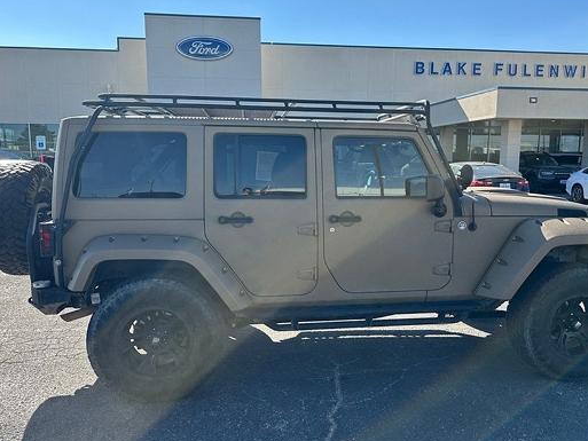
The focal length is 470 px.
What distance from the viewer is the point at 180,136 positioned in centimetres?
345

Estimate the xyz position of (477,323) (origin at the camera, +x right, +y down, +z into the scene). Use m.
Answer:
(1.93, 1.08, 4.85)

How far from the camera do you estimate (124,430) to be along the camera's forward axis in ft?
10.1

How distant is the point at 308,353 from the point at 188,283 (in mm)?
1395

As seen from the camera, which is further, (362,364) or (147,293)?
(362,364)

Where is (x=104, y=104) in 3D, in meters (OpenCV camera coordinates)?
(-1.35, -0.82, 3.41)

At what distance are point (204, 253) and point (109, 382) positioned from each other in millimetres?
1118

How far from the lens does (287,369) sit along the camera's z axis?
12.8 ft

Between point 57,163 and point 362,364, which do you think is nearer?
point 57,163

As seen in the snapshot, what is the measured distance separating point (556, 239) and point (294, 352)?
93.8 inches

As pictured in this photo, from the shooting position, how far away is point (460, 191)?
374 cm

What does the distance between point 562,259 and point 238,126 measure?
9.22 ft

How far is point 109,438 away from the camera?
118 inches

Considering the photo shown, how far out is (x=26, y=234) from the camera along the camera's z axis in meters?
3.59

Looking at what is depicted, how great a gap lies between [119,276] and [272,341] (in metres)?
1.64

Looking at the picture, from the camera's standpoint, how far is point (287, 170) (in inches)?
140

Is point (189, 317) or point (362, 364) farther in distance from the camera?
point (362, 364)

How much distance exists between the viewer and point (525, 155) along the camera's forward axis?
70.3 ft

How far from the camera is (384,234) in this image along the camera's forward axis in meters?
3.60

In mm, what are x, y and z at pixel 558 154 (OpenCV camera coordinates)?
(12757, -3205, 22212)

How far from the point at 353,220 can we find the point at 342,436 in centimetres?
151
